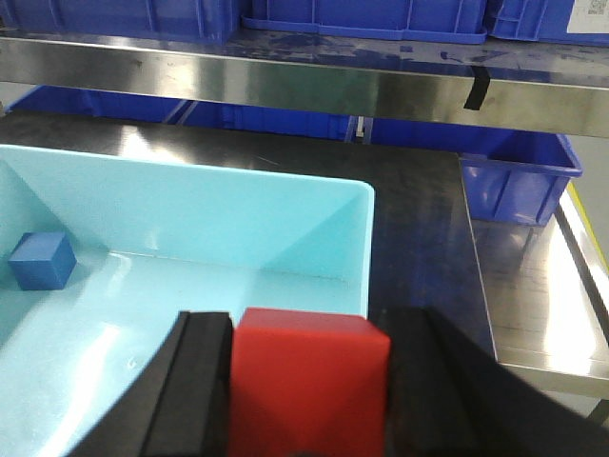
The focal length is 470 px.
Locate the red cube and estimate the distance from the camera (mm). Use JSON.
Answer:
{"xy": [309, 386], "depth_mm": 95}

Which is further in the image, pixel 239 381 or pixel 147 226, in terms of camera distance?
pixel 147 226

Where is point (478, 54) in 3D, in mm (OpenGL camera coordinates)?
(231, 209, -626)

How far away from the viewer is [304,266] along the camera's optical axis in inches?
16.41

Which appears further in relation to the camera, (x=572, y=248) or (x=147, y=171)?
(x=572, y=248)

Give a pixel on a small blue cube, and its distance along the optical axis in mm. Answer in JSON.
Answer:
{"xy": [41, 260], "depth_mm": 378}

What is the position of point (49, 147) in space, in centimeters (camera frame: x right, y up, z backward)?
(-31.2, 8.0, -58.1)

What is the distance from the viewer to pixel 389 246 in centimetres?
46.1

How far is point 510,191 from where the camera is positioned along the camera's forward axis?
1.10 m

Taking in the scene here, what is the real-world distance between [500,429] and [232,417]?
5.1 centimetres

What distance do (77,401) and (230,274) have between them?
5.92 inches

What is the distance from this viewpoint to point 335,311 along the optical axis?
0.39 metres

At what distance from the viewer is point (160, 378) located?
0.08m

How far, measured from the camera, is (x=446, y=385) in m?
0.08

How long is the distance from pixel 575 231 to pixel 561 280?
169mm

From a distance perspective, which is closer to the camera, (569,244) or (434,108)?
(434,108)

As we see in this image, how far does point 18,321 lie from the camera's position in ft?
1.22

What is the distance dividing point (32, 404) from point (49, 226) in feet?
0.54

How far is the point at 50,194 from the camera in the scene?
0.41m

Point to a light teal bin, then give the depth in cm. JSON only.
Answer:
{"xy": [364, 249], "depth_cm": 31.0}
